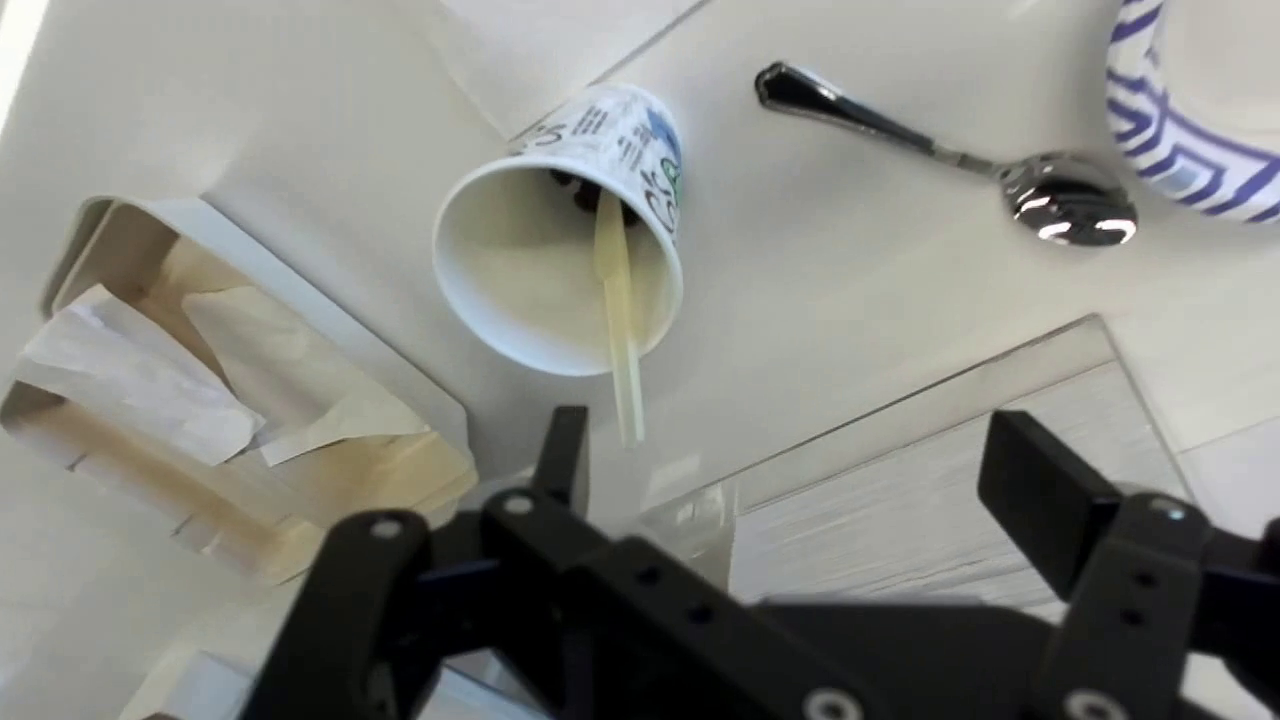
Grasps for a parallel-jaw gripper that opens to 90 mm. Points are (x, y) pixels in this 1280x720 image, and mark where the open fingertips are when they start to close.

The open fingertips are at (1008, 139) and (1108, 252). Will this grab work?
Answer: Yes

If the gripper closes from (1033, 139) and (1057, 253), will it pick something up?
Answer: Yes

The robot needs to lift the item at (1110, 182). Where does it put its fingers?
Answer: [[1027, 130], [1101, 253]]

